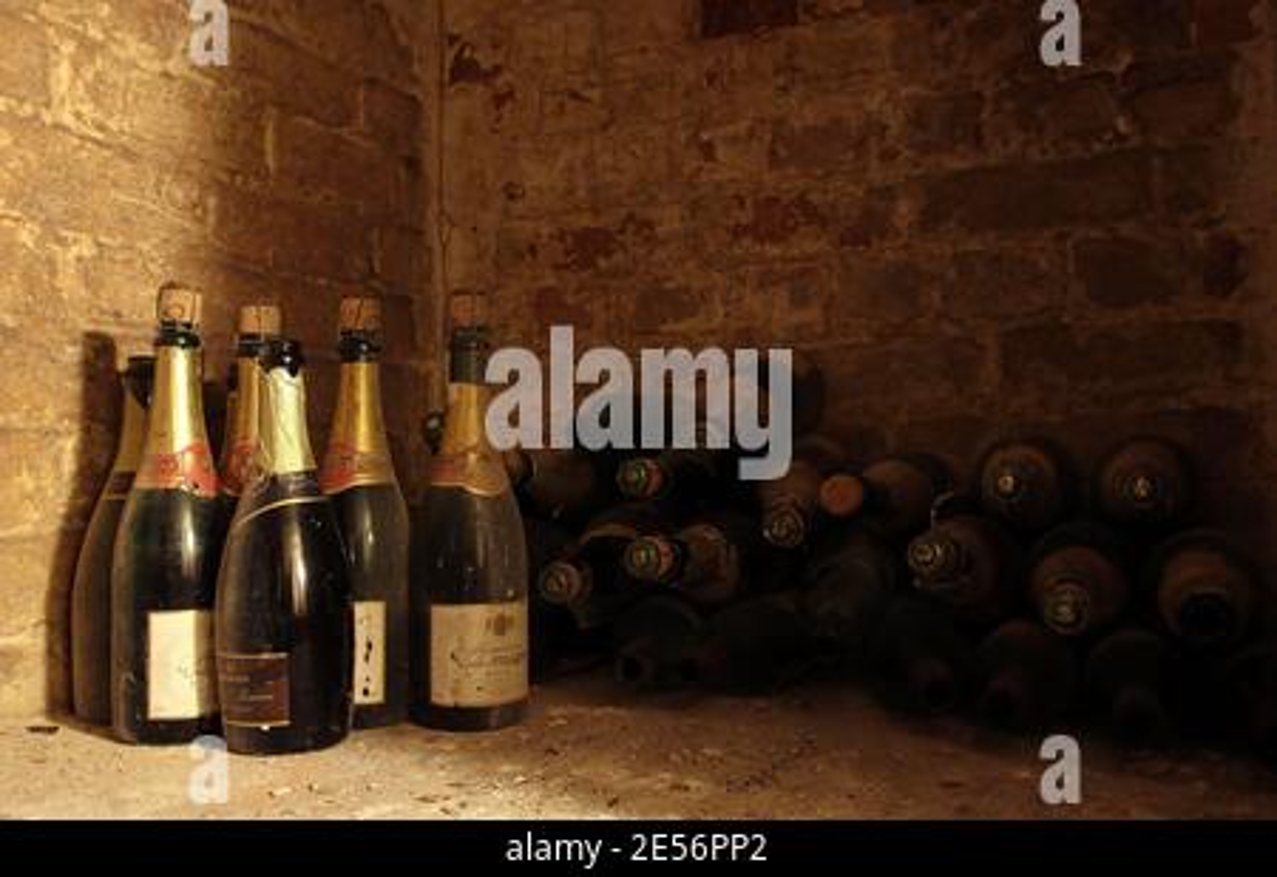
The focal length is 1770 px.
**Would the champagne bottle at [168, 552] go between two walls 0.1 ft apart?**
Nope.

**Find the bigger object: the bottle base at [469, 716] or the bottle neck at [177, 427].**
bottle neck

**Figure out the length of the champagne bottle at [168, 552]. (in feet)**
1.1

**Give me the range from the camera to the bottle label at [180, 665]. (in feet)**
4.3

